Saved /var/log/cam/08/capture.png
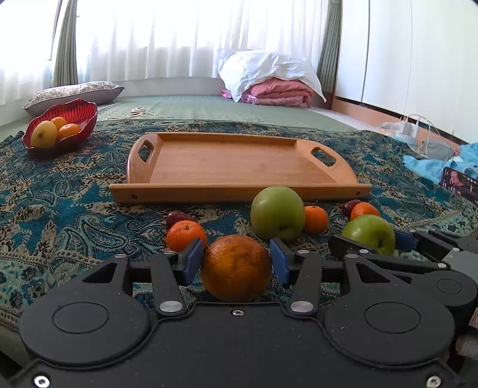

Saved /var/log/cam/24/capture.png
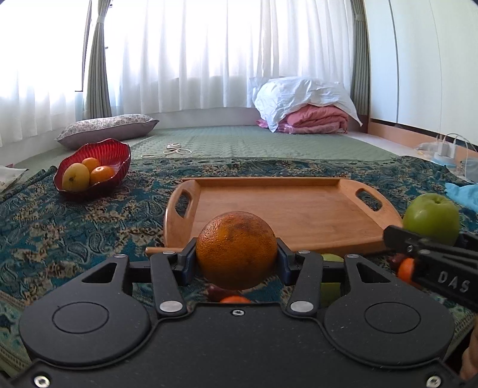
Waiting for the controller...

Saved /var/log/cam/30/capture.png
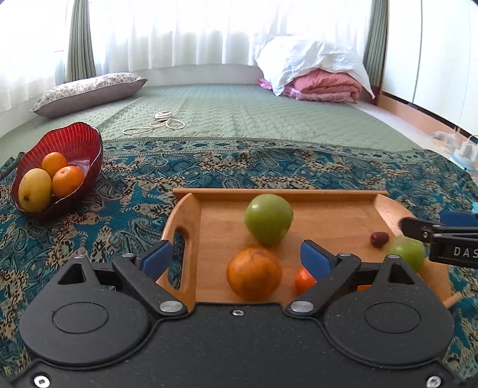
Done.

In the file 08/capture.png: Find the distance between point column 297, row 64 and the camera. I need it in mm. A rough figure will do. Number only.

1426

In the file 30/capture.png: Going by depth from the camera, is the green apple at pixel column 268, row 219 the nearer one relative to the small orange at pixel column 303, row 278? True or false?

False

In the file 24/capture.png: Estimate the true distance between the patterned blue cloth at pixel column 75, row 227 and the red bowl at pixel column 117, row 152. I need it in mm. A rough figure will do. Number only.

295

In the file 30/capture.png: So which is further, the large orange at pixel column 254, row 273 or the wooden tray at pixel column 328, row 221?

wooden tray

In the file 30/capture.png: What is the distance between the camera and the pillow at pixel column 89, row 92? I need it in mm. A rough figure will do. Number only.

904

